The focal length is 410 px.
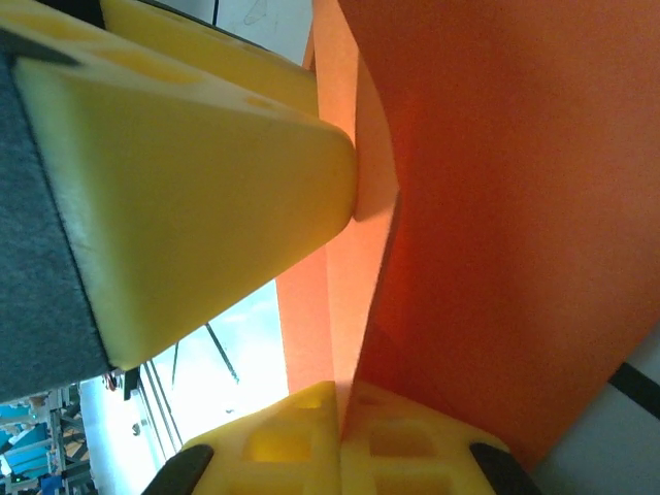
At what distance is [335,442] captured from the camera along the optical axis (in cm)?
6.4

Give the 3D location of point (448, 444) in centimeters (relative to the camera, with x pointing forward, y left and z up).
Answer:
(6.3, -1.8, -3.0)

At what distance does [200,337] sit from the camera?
0.20m

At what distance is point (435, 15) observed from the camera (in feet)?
0.24

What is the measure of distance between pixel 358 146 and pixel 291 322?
0.208 feet

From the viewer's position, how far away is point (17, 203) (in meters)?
0.04

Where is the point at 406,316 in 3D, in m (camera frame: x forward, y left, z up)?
(0.085, -0.016, -0.013)

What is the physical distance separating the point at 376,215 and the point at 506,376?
36mm

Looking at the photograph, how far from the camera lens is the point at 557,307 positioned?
62 millimetres

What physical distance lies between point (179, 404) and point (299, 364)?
158 mm

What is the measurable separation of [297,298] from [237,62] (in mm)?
59

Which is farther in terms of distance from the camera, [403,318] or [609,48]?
[403,318]

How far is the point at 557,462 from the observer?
0.210 feet

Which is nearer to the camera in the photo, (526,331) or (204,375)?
(526,331)

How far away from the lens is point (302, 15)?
108mm

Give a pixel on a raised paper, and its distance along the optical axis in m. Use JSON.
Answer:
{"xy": [516, 206], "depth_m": 0.065}

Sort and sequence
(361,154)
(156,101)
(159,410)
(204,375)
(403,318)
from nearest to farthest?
(156,101)
(361,154)
(403,318)
(204,375)
(159,410)

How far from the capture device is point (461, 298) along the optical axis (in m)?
0.07
